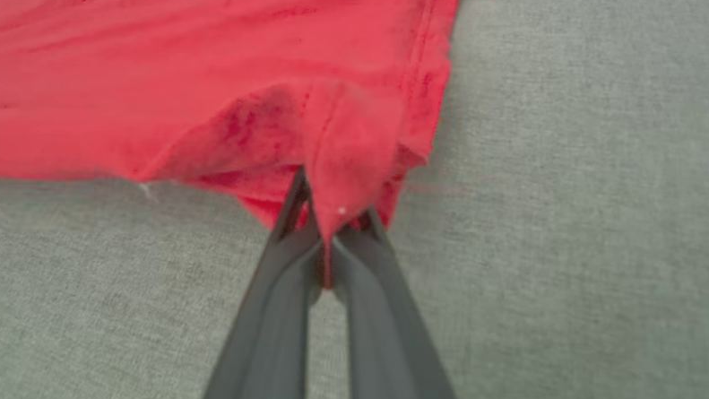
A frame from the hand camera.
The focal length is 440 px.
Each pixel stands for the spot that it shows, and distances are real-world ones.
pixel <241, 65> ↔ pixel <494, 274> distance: 145 mm
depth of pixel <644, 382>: 147 mm
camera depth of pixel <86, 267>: 178 mm
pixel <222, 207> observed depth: 184 mm
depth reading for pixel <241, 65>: 205 mm
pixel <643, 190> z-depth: 173 mm
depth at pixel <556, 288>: 160 mm
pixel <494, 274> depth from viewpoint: 163 mm
